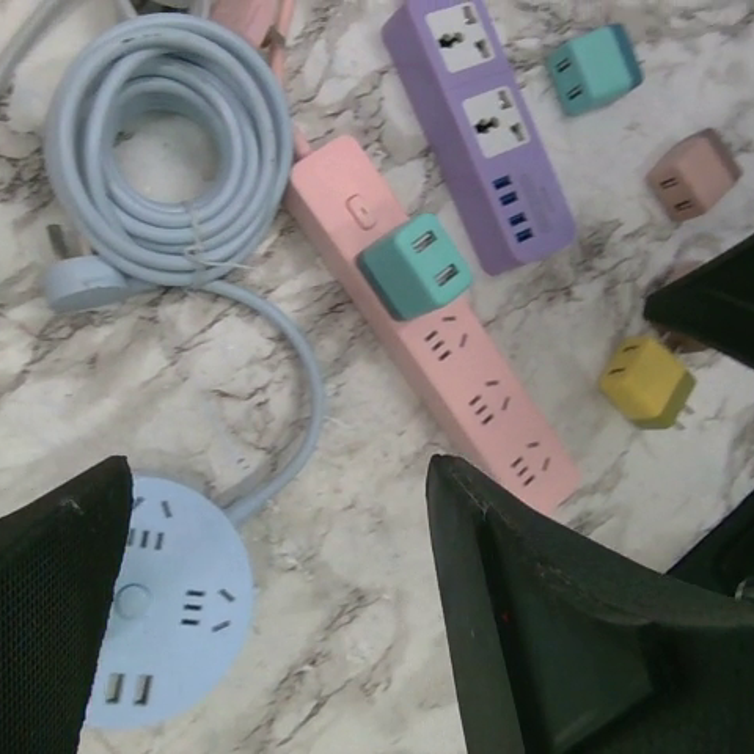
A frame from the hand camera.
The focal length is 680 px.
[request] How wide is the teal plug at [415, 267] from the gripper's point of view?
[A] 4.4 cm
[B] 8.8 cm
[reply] [A]
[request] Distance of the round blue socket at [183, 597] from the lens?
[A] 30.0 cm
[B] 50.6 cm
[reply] [A]
